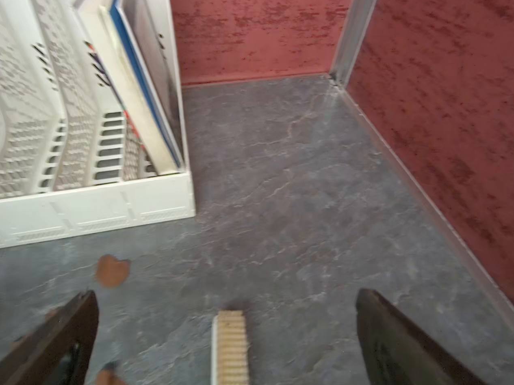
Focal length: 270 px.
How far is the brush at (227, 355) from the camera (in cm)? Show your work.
Actual size ≈ 3.6 cm
Edges: (211, 355), (247, 355)
Size in the image = 247 − 211 = 36 px
Distance = focal length × actual size ÷ size in the image = 270 × 3.6 ÷ 36 = 27.0 cm
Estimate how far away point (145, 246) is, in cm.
37.0
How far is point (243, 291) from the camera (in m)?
0.331
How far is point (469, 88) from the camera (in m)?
0.386
